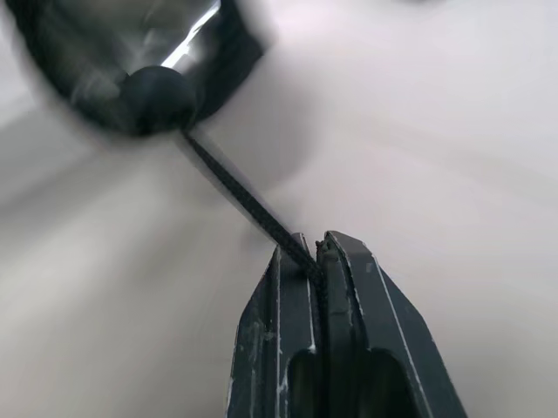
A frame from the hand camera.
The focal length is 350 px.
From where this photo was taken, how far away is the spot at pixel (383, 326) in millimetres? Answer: 60 millimeters.
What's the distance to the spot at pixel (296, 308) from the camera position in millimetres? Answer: 66 millimeters.
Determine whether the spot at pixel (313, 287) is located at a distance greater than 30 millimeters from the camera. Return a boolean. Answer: True
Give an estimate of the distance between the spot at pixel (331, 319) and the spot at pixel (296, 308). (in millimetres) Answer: 7 millimeters.
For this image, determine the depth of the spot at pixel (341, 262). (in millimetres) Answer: 74 millimeters.
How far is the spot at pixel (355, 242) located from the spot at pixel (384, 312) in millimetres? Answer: 21 millimeters.
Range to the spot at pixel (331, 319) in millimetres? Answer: 63 millimeters.
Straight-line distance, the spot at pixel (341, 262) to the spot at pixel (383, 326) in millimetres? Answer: 17 millimeters.
